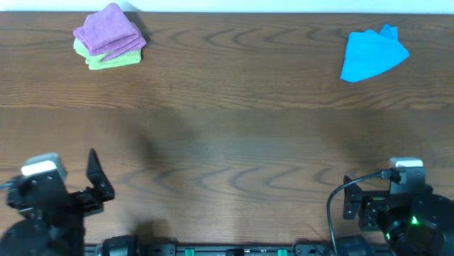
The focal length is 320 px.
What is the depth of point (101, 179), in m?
0.485
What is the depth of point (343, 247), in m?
0.689
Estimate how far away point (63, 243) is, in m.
0.389
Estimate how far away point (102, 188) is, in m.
0.494
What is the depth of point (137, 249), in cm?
69.5
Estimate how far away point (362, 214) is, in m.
0.525
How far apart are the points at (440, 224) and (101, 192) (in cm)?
46.3
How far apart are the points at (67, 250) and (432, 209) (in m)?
0.454
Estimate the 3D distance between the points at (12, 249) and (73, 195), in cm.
11.6
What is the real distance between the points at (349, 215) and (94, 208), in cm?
42.0
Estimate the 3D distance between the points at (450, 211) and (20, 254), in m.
0.499
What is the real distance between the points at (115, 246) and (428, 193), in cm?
58.8
